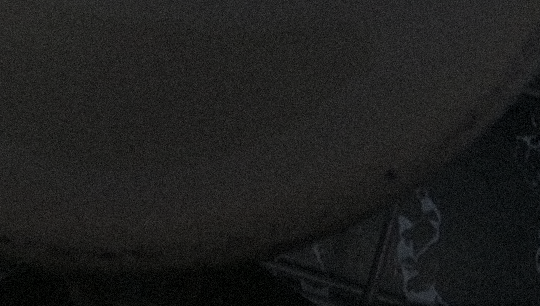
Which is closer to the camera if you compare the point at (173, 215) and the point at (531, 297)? point at (173, 215)
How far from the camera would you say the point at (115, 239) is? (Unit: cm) 7.0
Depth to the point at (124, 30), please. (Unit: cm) 7.9
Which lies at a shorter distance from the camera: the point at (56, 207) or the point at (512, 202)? point at (56, 207)
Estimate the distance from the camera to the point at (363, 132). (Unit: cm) 7.7
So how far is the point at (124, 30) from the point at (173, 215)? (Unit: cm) 2.4
